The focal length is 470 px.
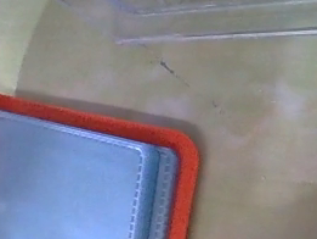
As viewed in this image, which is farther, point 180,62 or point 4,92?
point 4,92

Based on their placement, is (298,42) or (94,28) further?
(94,28)

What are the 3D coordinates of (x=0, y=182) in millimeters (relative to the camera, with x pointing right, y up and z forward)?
(-46, -19, 142)

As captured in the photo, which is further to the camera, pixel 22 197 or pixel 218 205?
pixel 22 197

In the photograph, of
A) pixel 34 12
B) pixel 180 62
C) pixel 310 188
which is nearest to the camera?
pixel 310 188

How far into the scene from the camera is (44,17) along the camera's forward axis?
15.2 centimetres

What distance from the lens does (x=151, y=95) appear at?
0.425 ft

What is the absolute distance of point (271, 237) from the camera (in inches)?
4.29

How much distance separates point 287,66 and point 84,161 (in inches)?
2.26

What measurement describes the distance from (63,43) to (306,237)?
3.52 inches

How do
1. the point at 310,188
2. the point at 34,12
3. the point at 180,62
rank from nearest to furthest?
the point at 310,188 → the point at 180,62 → the point at 34,12

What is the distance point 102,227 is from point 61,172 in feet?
0.07

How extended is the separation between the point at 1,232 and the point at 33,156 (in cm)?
2.5

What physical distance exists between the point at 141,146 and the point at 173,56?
0.084ft

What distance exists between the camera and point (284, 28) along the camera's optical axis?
4.41 inches

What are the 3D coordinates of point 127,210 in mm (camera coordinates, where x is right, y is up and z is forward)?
(-8, -23, 119)

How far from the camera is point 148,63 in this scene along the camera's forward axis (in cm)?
13.1

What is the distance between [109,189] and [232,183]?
0.03m

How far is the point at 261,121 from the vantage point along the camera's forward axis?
113 mm

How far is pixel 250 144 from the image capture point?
114 millimetres

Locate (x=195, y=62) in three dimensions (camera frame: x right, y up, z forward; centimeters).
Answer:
(1.0, 1.4, 12.3)

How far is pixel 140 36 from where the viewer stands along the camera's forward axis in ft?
0.44

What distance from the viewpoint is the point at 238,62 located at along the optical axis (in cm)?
11.7
